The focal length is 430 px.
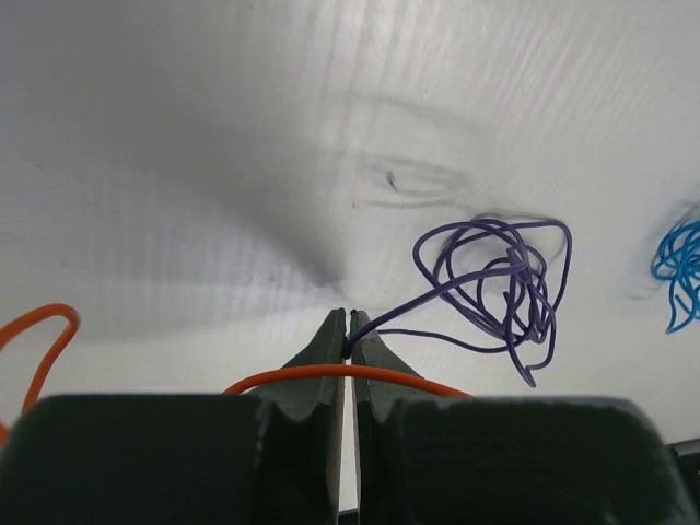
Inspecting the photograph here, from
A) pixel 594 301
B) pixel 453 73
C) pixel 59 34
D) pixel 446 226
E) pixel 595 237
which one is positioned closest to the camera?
pixel 59 34

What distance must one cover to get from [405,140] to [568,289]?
12.2 cm

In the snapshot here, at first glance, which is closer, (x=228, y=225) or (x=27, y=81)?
(x=27, y=81)

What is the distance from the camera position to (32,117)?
0.091 m

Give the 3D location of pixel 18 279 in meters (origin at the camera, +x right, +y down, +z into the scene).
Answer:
(-0.091, 0.003, 0.116)

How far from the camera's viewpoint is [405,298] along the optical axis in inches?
6.57

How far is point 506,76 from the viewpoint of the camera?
116 millimetres

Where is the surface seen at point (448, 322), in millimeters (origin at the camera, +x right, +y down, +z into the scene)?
(42, 23, 186)

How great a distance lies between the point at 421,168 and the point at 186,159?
0.066 metres

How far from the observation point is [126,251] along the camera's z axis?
4.70 inches

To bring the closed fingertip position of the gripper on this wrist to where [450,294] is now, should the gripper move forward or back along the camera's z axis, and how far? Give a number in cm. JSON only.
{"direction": "forward", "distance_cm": 2.0}

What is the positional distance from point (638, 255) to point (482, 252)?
8.6cm

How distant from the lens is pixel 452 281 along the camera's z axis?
156 millimetres

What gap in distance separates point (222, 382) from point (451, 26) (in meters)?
0.145

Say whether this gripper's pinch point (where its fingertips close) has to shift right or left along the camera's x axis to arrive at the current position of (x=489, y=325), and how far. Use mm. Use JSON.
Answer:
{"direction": "right", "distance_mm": 61}

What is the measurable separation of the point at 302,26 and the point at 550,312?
6.14 inches

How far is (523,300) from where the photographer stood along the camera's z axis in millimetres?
183

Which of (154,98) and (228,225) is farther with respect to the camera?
(228,225)

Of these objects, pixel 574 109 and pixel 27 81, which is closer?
pixel 27 81

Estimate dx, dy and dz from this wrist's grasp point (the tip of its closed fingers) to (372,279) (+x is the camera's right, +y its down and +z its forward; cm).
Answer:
(0.9, -1.4, 0.5)

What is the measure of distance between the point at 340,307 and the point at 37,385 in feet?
0.341

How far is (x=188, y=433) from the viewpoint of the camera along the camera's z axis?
0.031 m

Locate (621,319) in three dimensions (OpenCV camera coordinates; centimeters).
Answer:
(14.7, 2.8, 23.3)

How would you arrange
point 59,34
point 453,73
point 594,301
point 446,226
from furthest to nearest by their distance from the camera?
point 594,301 > point 446,226 > point 453,73 > point 59,34

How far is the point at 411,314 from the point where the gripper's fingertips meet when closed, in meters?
0.037

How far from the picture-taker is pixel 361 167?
0.122 metres

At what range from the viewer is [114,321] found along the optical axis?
13.5 centimetres
